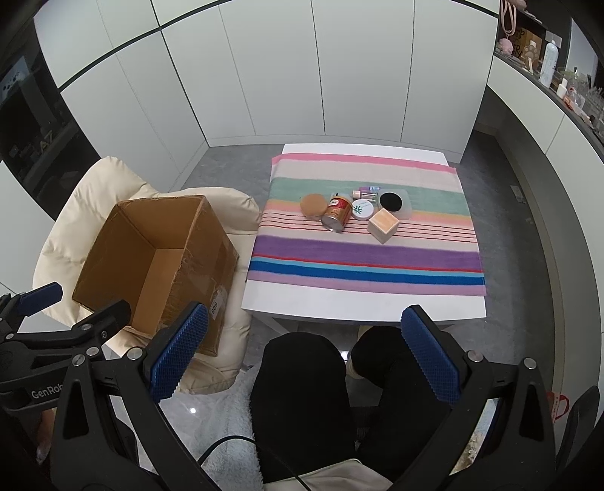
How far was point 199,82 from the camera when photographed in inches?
43.93

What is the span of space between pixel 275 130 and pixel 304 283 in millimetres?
1217

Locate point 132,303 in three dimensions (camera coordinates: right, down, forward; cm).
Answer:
(-47.7, 18.1, 50.7)

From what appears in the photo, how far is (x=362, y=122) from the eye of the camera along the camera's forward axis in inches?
47.56

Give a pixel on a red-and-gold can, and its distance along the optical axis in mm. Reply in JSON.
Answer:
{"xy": [336, 216], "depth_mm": 497}

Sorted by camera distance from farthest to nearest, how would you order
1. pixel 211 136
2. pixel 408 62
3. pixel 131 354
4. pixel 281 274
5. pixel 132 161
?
pixel 211 136 → pixel 132 161 → pixel 408 62 → pixel 281 274 → pixel 131 354

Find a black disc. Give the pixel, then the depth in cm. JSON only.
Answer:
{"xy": [391, 200], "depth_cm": 52.2}

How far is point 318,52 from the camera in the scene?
88.9 centimetres

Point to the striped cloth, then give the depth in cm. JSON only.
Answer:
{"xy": [362, 253], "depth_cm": 49.9}

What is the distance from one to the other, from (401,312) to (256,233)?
408 mm

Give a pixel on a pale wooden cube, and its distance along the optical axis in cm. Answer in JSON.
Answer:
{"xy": [383, 226], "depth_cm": 47.9}

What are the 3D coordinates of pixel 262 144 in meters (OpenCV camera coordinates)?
(-0.284, -0.655, 1.511)

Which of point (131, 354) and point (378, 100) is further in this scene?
point (378, 100)

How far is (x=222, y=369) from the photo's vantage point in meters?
0.447

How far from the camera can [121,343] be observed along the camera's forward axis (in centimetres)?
36.7

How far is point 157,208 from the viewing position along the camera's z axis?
1.487 feet

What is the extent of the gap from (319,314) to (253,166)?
117.9 centimetres

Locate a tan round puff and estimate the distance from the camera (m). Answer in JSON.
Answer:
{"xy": [313, 205], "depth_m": 0.544}

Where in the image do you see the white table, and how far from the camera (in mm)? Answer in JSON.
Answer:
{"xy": [340, 302], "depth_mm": 450}

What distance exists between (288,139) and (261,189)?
43.0 centimetres

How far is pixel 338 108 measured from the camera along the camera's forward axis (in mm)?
1162

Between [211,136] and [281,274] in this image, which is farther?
[211,136]

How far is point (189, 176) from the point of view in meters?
1.454
